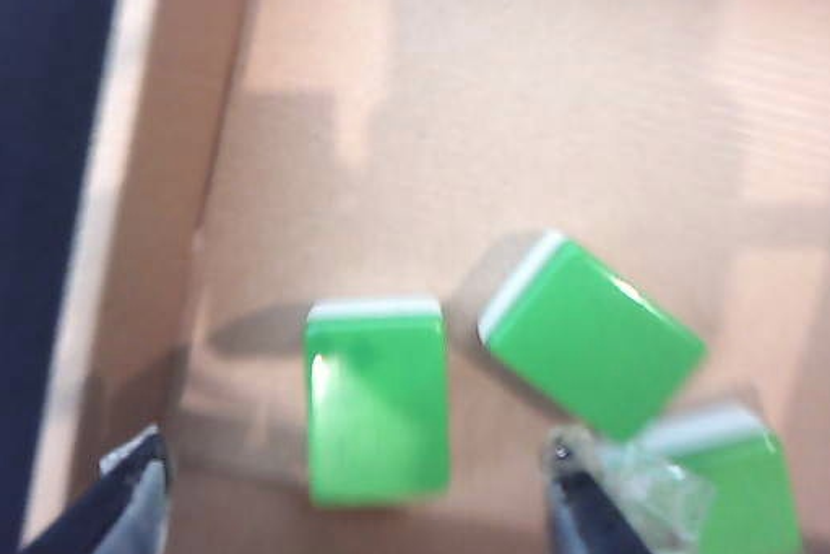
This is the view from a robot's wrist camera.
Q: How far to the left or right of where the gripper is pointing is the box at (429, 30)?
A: Maybe 0.9 centimetres to the right.
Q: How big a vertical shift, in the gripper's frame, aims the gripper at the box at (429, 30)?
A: Estimate: 2.2 centimetres up.
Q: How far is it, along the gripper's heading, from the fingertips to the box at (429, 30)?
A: 11.1 centimetres forward.
